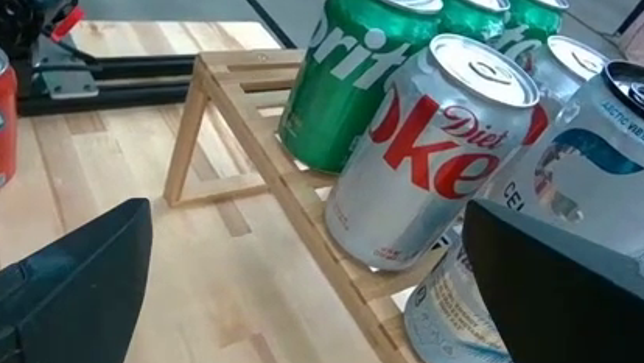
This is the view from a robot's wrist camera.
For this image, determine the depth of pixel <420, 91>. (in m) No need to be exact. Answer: About 0.23 metres
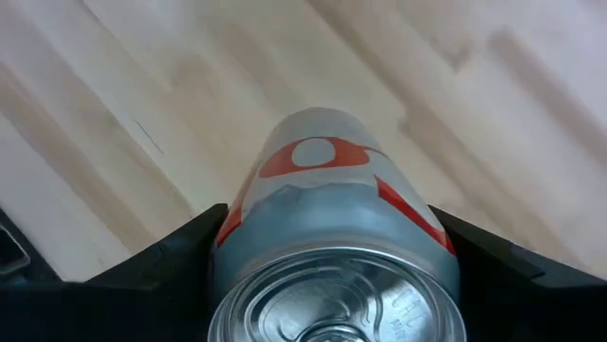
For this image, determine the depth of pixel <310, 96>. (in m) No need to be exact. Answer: About 0.23 metres
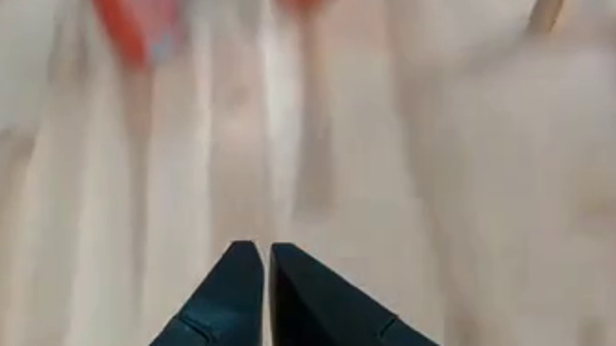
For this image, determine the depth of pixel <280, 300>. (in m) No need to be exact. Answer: About 0.09 metres
